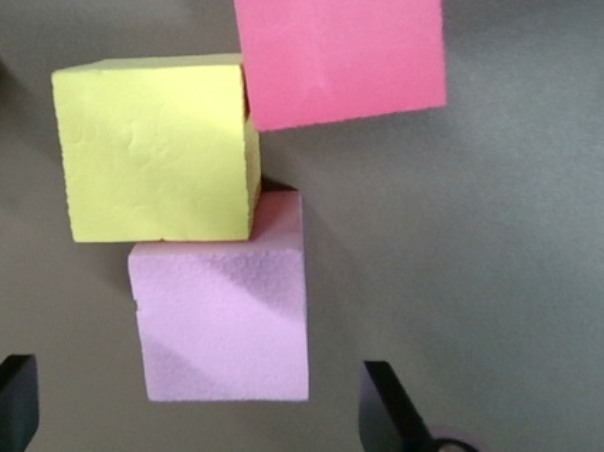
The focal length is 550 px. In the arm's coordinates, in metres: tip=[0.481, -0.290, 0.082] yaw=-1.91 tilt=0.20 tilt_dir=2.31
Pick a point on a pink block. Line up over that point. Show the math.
Pink block: pixel (223, 316)
Going straight down, the gripper lands at: (212, 335)
Offset right in the image ≈ 0.005 m
Offset up in the image ≈ 0.008 m
Image right, in the arm's axes = (cos(yaw), sin(yaw)) = (cos(-1.91), sin(-1.91)) = (-0.333, -0.943)
Image up, in the arm's axes = (-sin(yaw), cos(yaw)) = (0.943, -0.333)
Move = offset right × image right + offset up × image up = 0.005 × (-0.333, -0.943) + 0.008 × (0.943, -0.333) = (0.006, -0.007) m
Goal = tip + move = (0.481, -0.290) + (0.006, -0.007) = (0.487, -0.297) m
Length of the move = √(0.006² + (-0.007)²) = 0.009 m
Already lined up (within 0.02 m)? 0.009 < 0.02, so yes
